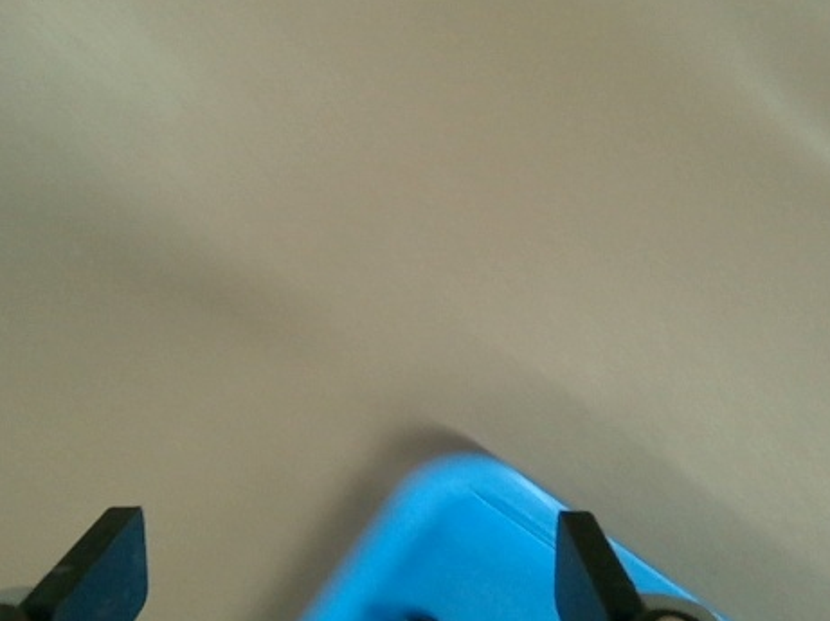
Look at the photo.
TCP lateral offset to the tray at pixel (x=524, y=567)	Right by 7.3 cm.
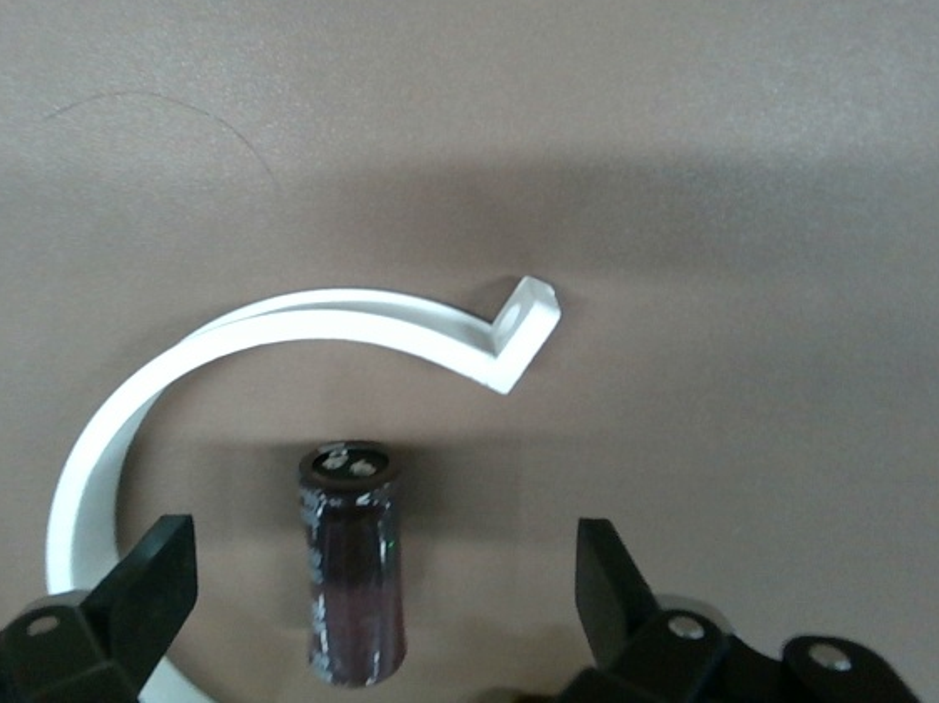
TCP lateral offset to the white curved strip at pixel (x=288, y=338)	Left by 2.4 cm.
